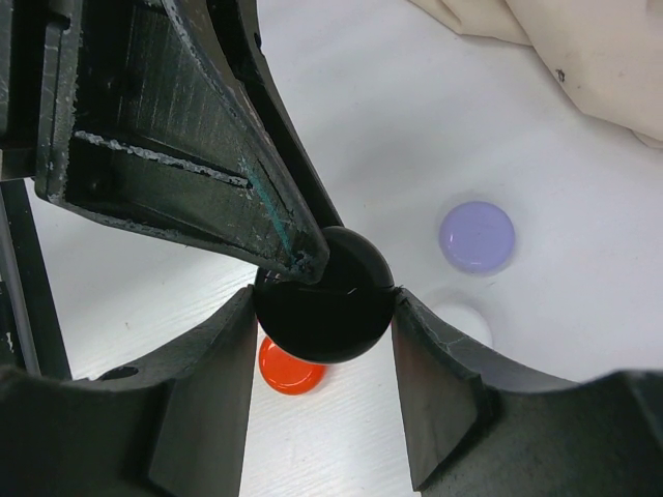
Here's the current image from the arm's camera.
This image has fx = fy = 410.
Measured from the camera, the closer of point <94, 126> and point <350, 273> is point <94, 126>.
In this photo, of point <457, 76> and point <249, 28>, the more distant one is point <457, 76>.
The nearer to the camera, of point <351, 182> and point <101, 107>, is point <101, 107>.
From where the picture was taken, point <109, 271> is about 13.2 inches away.
